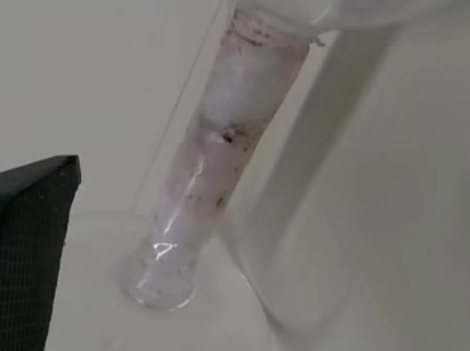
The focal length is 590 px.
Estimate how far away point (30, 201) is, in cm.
7.9
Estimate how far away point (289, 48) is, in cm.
10.6
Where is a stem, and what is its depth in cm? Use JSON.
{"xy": [260, 57], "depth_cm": 10.7}
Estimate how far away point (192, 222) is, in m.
0.131
